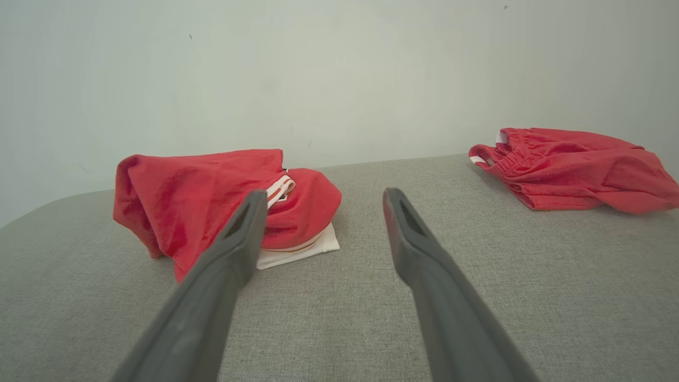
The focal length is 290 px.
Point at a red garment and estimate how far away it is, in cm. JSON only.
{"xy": [181, 193], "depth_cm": 22.4}
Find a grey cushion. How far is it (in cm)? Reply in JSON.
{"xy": [593, 278], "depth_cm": 21.2}
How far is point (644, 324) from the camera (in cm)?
17.7
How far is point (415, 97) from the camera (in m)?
0.562
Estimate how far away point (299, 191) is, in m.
0.256
